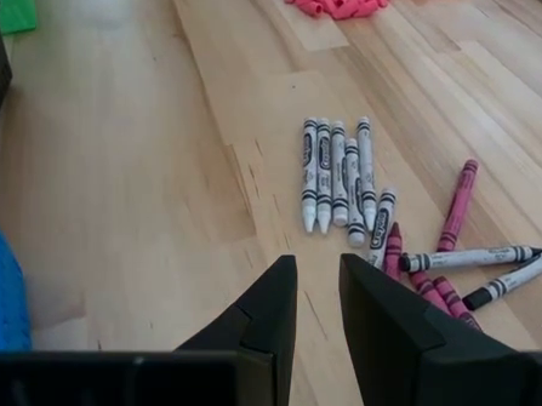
[request] The spot at column 273, row 120 — depth?
[reply] 0.28 meters.
[request] Between the spot at column 0, row 228 and the spot at column 494, row 49, which is at greater depth?
[reply] The spot at column 494, row 49.
[request] Range to the spot at column 49, row 4?
[reply] 0.36 meters.
[request] How much distance lies between the spot at column 237, row 245 and the spot at column 49, row 4, point to point?
[reply] 0.31 meters.
[request] Give me the range from the camera to the spot at column 38, row 275.
[reply] 0.20 meters.
[request] The spot at column 237, row 245 vs the spot at column 538, row 76: is the first one nearer the camera? Reply YES or NO.
[reply] YES.
[request] What's the 3D distance the spot at column 273, row 120 to the spot at column 538, row 76?
[reply] 0.23 meters.
